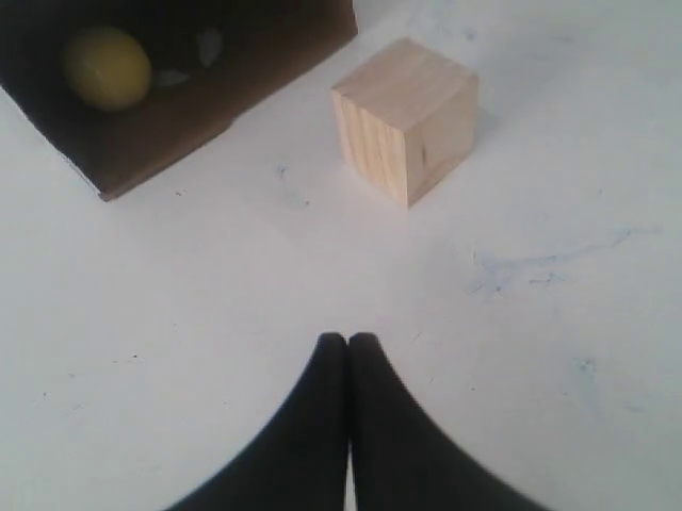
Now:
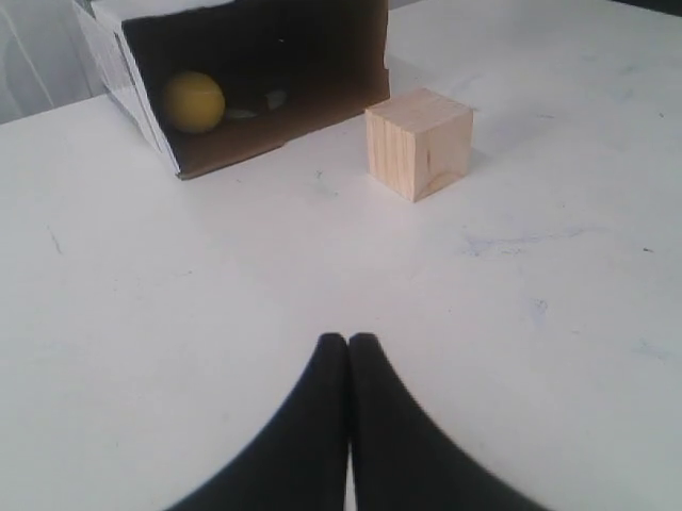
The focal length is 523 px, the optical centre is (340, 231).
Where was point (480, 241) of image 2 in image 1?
[499, 263]
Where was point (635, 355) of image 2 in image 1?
out of view
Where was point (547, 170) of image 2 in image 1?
[573, 135]
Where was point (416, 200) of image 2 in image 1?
[410, 204]
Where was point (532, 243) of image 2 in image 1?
[566, 261]
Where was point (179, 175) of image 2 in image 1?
[99, 195]
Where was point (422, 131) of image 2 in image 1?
[412, 125]
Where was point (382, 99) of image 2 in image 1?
[349, 39]
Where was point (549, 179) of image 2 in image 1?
[577, 149]
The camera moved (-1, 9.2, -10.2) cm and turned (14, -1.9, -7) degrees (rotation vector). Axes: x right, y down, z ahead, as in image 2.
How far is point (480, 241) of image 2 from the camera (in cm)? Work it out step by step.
Match in image 1: (499, 263)
Lens distortion: small
Without the rotation = (499, 263) rotated by (-14, 1.9, 7) degrees = (513, 419)
Parallax in y = 419 - 241 = 178 px
Pixels from centre = 419 - 231 = 188 px
Depth = (focal length × move down - pixels from centre × move ahead) / parallax = (523 × 9.2 - 188 × (-10.2)) / 178 = (4811.6 - (-1917.6)) / 178 = 6729.2 / 178 = 37.8 cm
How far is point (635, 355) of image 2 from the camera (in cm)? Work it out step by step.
Match in image 1: out of view, so can't triangulate
Depth ≈ 29.2 cm
